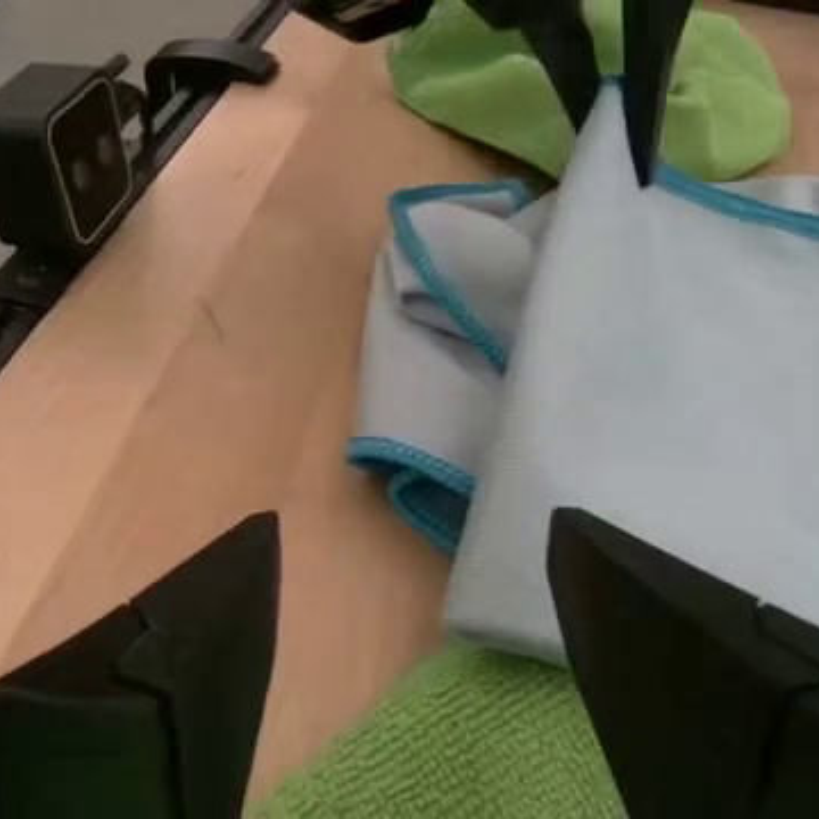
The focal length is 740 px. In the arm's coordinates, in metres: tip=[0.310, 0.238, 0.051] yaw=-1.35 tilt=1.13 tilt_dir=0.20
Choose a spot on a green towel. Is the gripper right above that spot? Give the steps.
Green towel: pixel (487, 740)
Spot straight below the gripper: (380, 690)
Offset right in the image ≈ 0.018 m
Offset up in the image ≈ -0.012 m
Image right, in the arm's axes = (cos(yaw), sin(yaw)) = (cos(-1.35), sin(-1.35)) = (0.219, -0.976)
Image up, in the arm's axes = (-sin(yaw), cos(yaw)) = (0.976, 0.219)
Move = offset right × image right + offset up × image up = 0.018 × (0.219, -0.976) + (-0.012) × (0.976, 0.219) = (-0.008, -0.020) m
Goal = tip + move = (0.310, 0.238) + (-0.008, -0.020) = (0.302, 0.218) m
Distance to move = √((-0.008)² + (-0.020)²) = 0.022 m
Lined up (within 0.02 m)? 0.022 ≥ 0.02, so no
